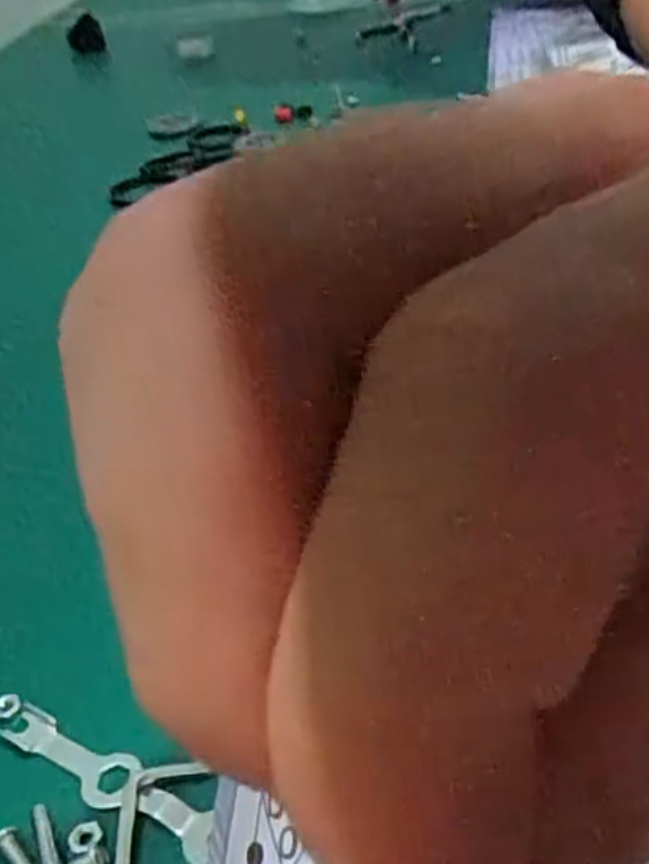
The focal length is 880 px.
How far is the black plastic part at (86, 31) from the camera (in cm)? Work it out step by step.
Endpoints: (85, 11), (85, 57)
Physical size: about 3.6 cm
Size in the image = 57 - 11 = 46 px
Distance from the camera = focal length * physical size / size in the image = 880 * 3.6 / 46 = 68.9 cm
